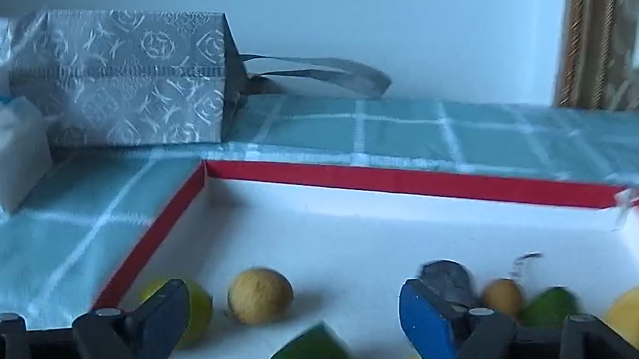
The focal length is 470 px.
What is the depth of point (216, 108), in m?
0.41
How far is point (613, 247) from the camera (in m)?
0.27
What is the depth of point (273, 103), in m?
0.52
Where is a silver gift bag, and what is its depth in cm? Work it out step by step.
Pixel: (126, 78)
Endpoints: (176, 12), (176, 143)
Apparent size = 143 - 12 = 131 px
True size ≈ 11.6 cm
Depth = focal length × true size / apparent size = 470 × 11.6 / 131 = 41.6 cm
